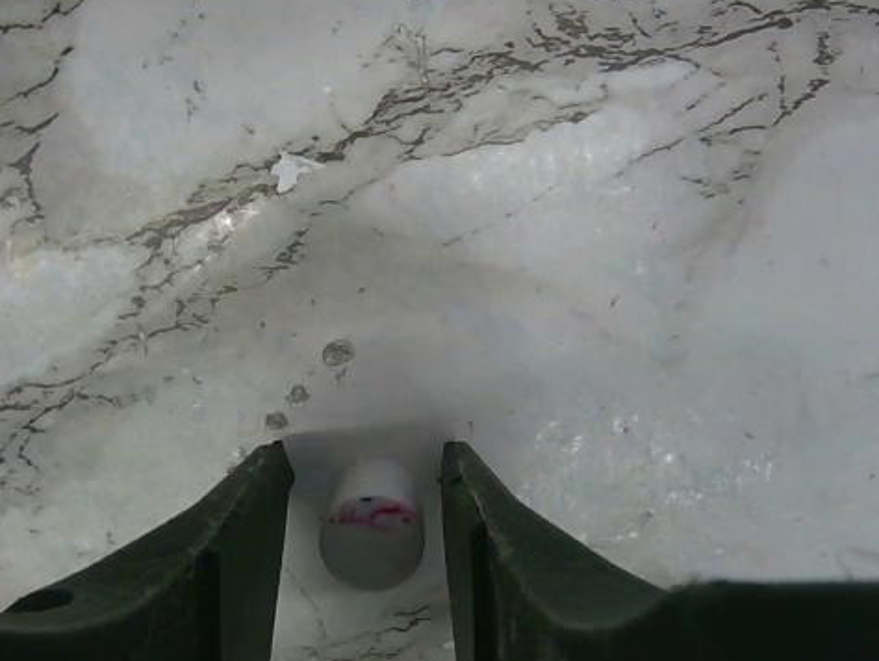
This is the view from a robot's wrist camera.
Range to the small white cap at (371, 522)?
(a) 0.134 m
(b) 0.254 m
(a)
